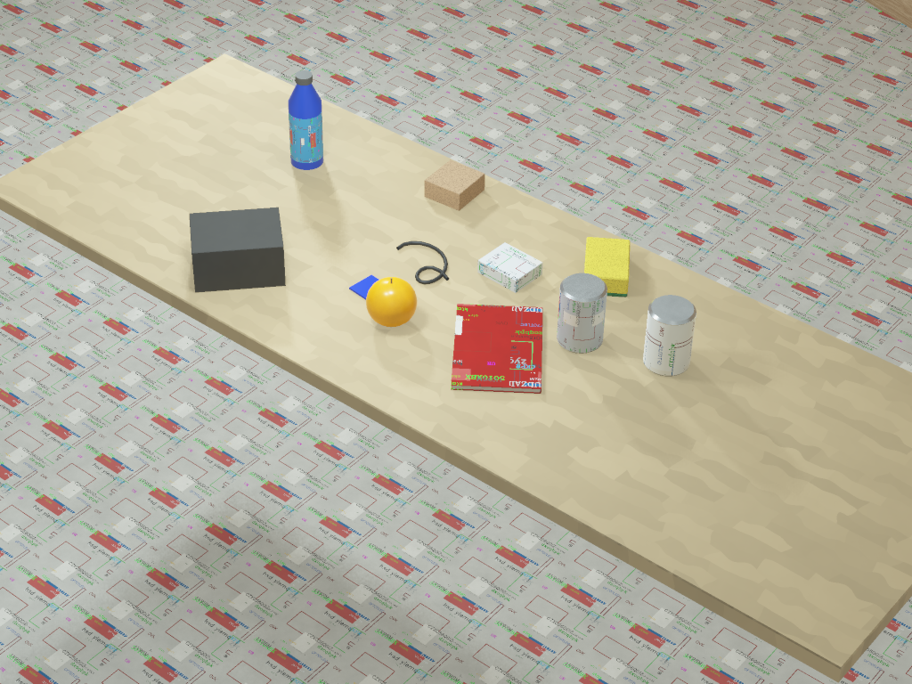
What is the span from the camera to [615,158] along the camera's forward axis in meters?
4.743

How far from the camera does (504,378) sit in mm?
2906

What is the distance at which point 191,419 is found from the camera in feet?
12.949

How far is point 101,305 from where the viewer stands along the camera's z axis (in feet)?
13.925

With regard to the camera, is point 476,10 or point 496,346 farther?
point 476,10

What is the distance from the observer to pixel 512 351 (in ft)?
9.703

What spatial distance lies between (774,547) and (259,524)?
1357mm

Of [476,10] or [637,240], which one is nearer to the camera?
[637,240]

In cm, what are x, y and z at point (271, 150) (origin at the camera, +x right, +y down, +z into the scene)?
(-33.6, -34.7, 340.6)

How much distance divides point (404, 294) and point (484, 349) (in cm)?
15.4

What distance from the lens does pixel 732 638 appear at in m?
3.499

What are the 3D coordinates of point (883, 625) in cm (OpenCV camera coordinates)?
(58.2, 38.7, 255.4)

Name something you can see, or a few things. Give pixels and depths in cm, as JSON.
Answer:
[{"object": "box", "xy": [454, 184], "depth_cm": 326.8}]

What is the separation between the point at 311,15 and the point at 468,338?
98.98 inches

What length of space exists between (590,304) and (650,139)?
1.988 meters

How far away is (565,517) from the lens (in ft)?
8.835

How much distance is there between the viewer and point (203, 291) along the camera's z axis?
3.077 meters

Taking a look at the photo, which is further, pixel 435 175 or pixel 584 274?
pixel 435 175
